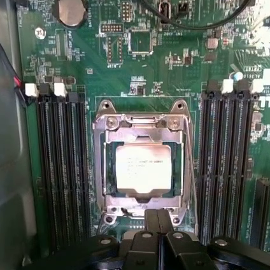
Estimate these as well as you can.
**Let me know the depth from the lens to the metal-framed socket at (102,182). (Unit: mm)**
203 millimetres

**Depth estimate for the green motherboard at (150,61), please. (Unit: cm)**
18.3 centimetres

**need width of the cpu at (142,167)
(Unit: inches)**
1.7 inches

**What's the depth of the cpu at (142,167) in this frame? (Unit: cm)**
19.1 centimetres

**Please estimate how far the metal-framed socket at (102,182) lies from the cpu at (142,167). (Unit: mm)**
37 millimetres

